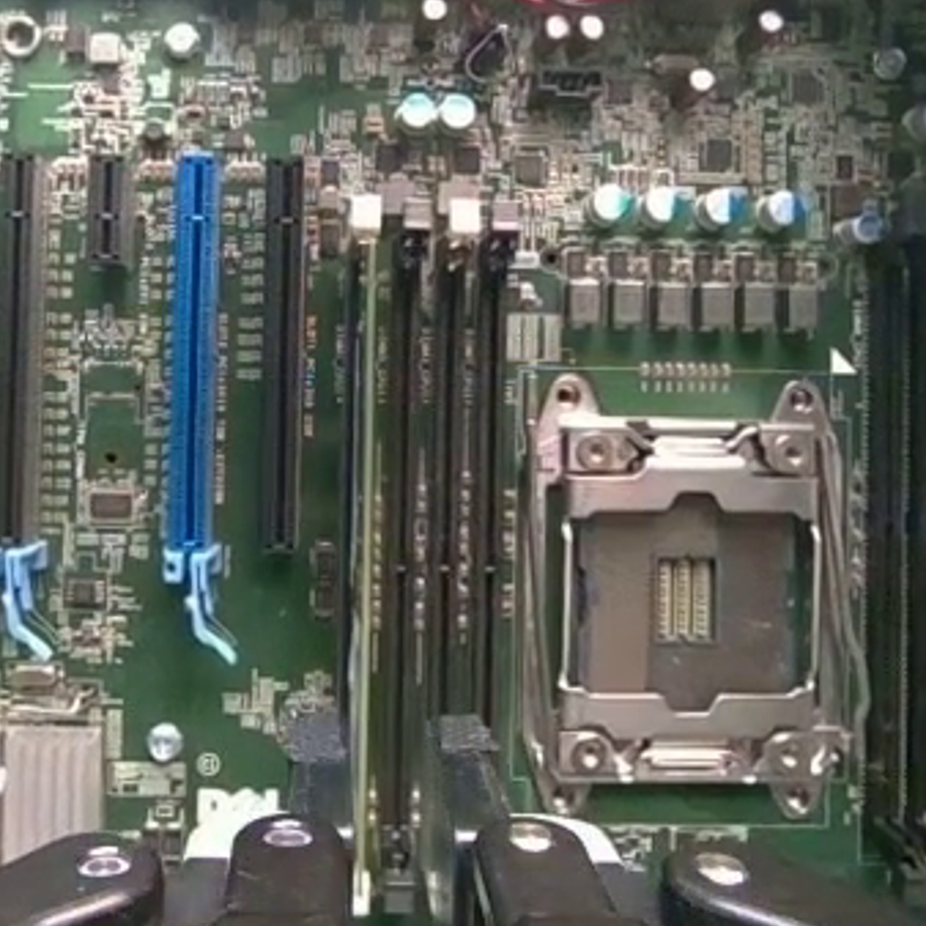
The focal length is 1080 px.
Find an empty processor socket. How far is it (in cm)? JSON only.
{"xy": [680, 601], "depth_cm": 25.5}
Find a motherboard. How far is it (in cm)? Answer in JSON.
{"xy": [91, 357], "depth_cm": 25.7}
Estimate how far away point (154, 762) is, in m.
0.253
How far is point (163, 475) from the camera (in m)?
0.256
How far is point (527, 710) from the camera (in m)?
0.254
